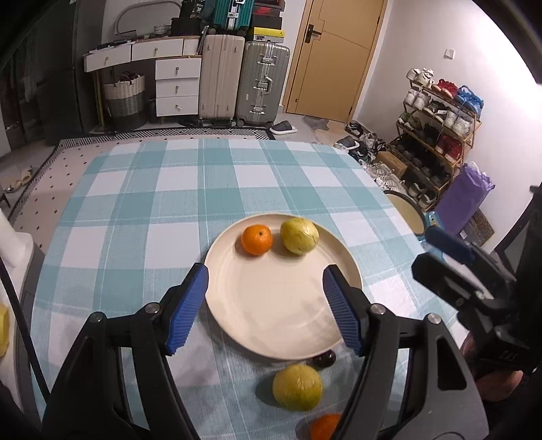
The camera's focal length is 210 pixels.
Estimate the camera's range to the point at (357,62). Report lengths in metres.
~1.736 metres
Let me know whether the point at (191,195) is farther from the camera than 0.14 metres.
yes
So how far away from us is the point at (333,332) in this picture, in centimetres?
~20.1 centimetres
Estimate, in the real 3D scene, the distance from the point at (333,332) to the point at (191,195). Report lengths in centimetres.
~29.0 centimetres
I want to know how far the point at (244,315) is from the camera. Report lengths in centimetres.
~20.9 centimetres
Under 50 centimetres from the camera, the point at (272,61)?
no
